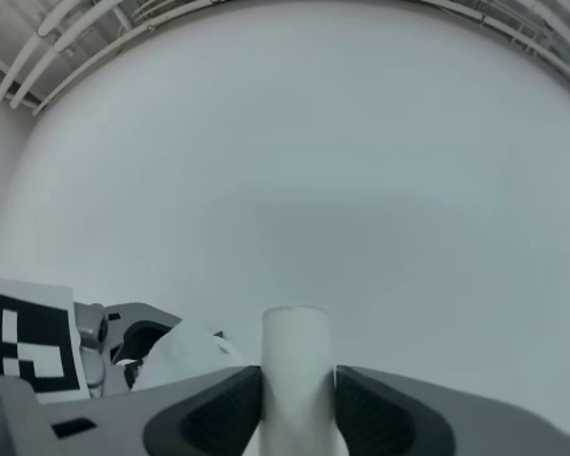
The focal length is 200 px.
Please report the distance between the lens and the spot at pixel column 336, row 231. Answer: The spot at pixel column 336, row 231 has a depth from the camera of 31.5 cm.
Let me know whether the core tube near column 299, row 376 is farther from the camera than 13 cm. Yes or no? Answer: no
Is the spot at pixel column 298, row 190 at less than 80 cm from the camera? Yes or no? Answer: yes
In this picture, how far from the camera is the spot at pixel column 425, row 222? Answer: Along the camera's viewing axis, the spot at pixel column 425, row 222 is 29.6 cm out.
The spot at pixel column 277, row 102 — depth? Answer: The camera depth at the spot at pixel column 277, row 102 is 42.8 cm.
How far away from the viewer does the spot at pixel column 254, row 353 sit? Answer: Measured from the camera, the spot at pixel column 254, row 353 is 27.4 cm away.
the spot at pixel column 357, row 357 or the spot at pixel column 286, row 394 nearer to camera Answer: Between the spot at pixel column 357, row 357 and the spot at pixel column 286, row 394, the one that comes first in depth is the spot at pixel column 286, row 394.
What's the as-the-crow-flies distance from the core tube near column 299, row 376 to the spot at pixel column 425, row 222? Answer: Straight-line distance, the core tube near column 299, row 376 to the spot at pixel column 425, row 222: 32.8 cm.
